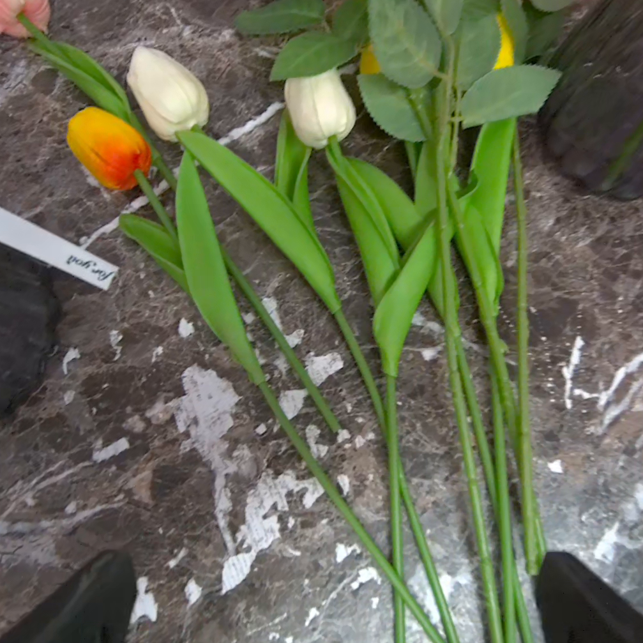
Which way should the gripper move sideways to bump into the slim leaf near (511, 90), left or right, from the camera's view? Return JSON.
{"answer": "right"}
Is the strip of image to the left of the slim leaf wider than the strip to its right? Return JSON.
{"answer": "yes"}
